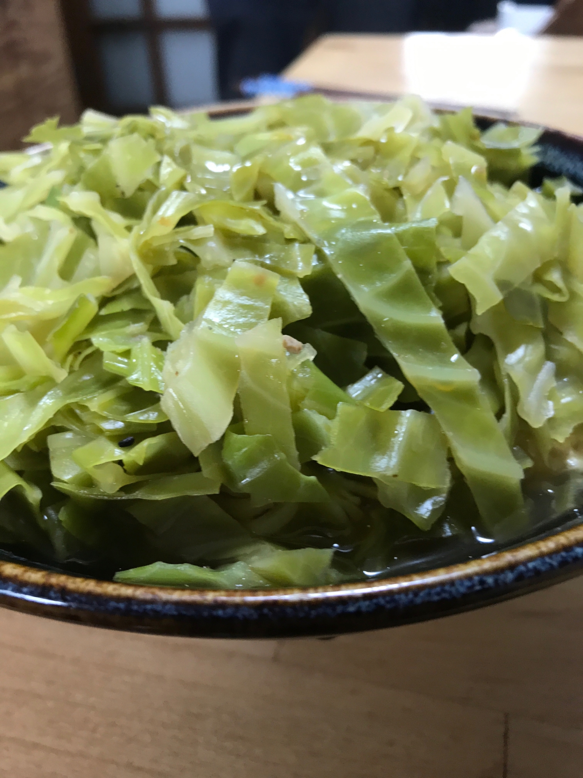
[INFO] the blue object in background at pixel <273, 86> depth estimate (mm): 1190
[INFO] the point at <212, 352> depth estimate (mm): 648
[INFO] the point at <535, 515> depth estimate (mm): 663
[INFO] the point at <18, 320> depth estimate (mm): 690
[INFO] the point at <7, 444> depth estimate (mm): 658
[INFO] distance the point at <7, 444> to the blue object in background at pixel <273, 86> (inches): 27.5
